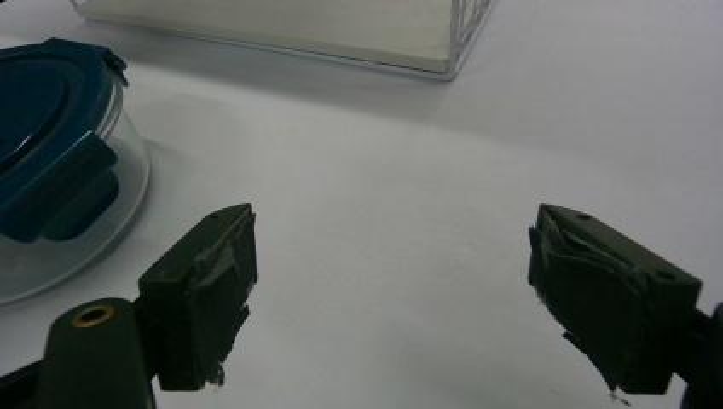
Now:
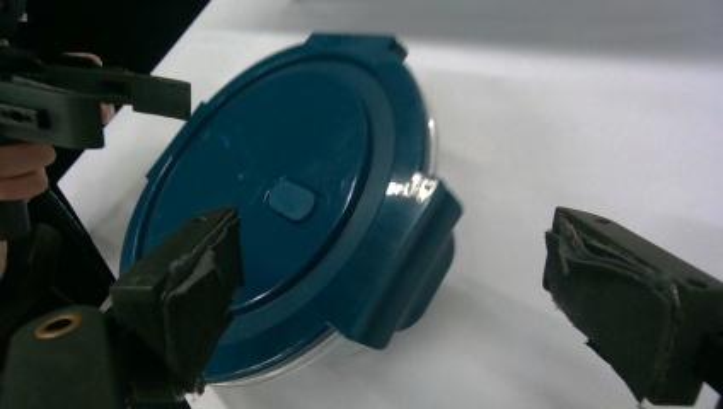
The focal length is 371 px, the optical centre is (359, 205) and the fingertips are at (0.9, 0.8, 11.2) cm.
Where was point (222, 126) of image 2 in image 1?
out of view
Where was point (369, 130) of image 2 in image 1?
[64, 97]
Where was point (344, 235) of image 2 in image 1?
[12, 166]
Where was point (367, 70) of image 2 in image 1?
[75, 64]
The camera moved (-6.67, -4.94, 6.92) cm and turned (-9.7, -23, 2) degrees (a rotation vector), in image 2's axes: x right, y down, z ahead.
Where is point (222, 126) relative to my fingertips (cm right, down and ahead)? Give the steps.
In image 1: out of view, so can't triangulate
Depth by eye ≈ 17.1 cm
Right of the camera = (x − centre x) × depth / focal length = (222 − 359) × 17.1 / 371 = -6.3 cm
Down from the camera = (y − centre y) × depth / focal length = (126 − 205) × 17.1 / 371 = -3.6 cm
Offset = (right, down, depth) − fingertips = (-6.3, -3.6, 17.1) − (0.9, 0.8, 11.2) = (-7.2, -4.4, 5.9) cm
Between the fingers? no
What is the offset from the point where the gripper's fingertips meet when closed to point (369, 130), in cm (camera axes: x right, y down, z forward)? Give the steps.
In image 1: (64, 97)
Lens distortion: small
Without the rotation = (64, 97) rotated by (9.7, 23, -2) degrees = (243, 60)
Shift in x = 243 − 369 = -126 px
Pixels from centre = 243 − 359 = -116 px
Depth = (focal length × move right − pixels from centre × move ahead) / shift = (371 × (-6.67) − (-116) × 6.92) / (-126) = (-2474.57 − (-802.72)) / (-126) = -1671.85 / (-126) = 13.3 cm
Right of the camera = (x − centre x) × depth / focal length = (369 − 359) × 13.3 / 371 = 0.4 cm
Down from the camera = (y − centre y) × depth / focal length = (130 − 205) × 13.3 / 371 = -2.7 cm
Offset = (right, down, depth) − fingertips = (0.4, -2.7, 13.3) − (0.9, 0.8, 11.2) = (-0.5, -3.5, 2.1) cm
Between the fingers? no
